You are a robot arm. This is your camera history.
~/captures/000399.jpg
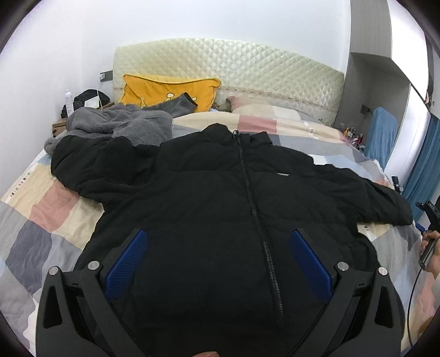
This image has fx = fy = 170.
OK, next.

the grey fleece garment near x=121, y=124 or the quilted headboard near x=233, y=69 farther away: the quilted headboard
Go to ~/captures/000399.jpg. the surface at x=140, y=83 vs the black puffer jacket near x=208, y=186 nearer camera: the black puffer jacket near x=208, y=186
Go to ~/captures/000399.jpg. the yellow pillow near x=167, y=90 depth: 0.86m
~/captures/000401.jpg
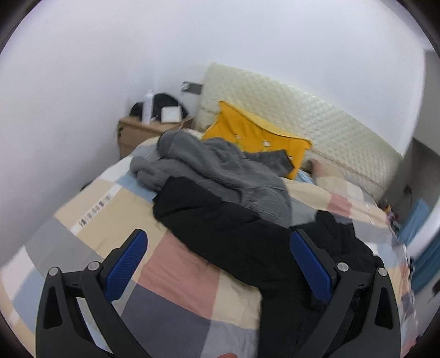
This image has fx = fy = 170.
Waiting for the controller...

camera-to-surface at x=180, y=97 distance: 1.21m
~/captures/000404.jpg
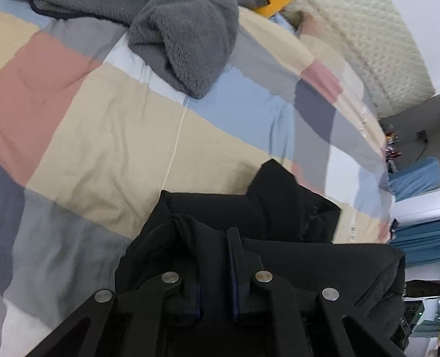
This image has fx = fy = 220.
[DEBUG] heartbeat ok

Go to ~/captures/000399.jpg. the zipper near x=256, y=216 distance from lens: 0.26m
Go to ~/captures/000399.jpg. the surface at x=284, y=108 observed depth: 0.87m
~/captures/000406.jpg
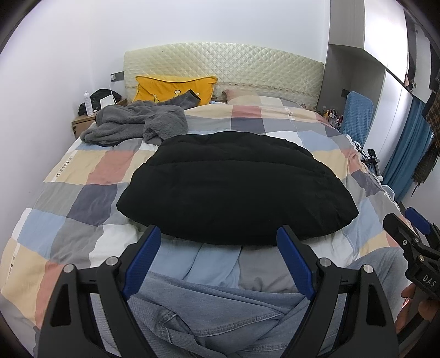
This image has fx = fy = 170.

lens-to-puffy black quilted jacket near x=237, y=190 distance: 0.31m
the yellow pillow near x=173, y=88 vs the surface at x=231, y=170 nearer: the surface at x=231, y=170
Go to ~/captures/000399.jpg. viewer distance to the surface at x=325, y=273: 0.06m
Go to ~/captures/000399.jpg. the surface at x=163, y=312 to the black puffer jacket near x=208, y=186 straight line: 0.24m
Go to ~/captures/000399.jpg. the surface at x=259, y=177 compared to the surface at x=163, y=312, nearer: the surface at x=163, y=312
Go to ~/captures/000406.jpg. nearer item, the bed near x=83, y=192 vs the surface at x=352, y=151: the bed near x=83, y=192
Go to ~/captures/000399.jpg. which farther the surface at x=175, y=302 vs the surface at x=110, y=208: the surface at x=110, y=208
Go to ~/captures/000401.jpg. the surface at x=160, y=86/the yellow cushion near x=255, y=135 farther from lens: the surface at x=160, y=86
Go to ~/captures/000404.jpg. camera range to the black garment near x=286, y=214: 0.30m
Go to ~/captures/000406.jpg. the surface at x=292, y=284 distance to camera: 0.28m
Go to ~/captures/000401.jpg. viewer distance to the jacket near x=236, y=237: 0.38m
